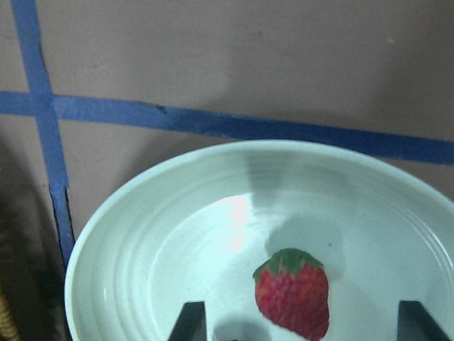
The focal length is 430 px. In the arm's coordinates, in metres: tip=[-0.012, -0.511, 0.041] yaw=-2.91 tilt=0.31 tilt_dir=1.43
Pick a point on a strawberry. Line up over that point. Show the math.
Strawberry: pixel (291, 280)
Spot straight below the gripper: (305, 284)
Error right in the image ≈ -0.006 m
Error up in the image ≈ 0.002 m
Image right, in the arm's axes = (cos(yaw), sin(yaw)) = (cos(-2.91), sin(-2.91)) = (-0.973, -0.230)
Image up, in the arm's axes = (-sin(yaw), cos(yaw)) = (0.230, -0.973)
Move = error right * image right + error up * image up = -0.006 * (-0.973, -0.230) + 0.002 * (0.230, -0.973) = (0.006, -0.001) m
Target = tip + move = (-0.012, -0.511) + (0.006, -0.001) = (-0.006, -0.512) m
Length of the move = sqrt(0.006^2 + (-0.001)^2) = 0.006 m
Lined up to begin with (within 0.02 m)? 0.006 < 0.02, so yes
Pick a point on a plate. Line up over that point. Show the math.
Plate: pixel (183, 233)
Spot straight below the gripper: (305, 284)
Error right in the image ≈ -0.054 m
Error up in the image ≈ 0.015 m
Image right, in the arm's axes = (cos(yaw), sin(yaw)) = (cos(-2.91), sin(-2.91)) = (-0.973, -0.230)
Image up, in the arm's axes = (-sin(yaw), cos(yaw)) = (0.230, -0.973)
Move = error right * image right + error up * image up = -0.054 * (-0.973, -0.230) + 0.015 * (0.230, -0.973) = (0.056, -0.002) m
Target = tip + move = (-0.012, -0.511) + (0.056, -0.002) = (0.044, -0.513) m
Length of the move = sqrt(0.056^2 + (-0.002)^2) = 0.056 m
Lined up to begin with (within 0.02 m)? 0.056 >= 0.02, so no
